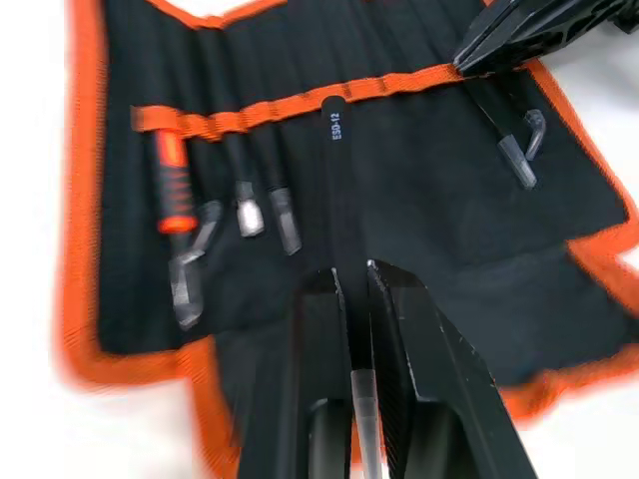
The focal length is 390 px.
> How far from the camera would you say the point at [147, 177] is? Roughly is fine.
15 cm.
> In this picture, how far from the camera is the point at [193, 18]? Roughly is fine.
Maybe 20 cm.
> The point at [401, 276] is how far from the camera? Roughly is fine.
Depth: 8 cm.
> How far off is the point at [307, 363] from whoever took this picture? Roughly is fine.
Looks like 6 cm.
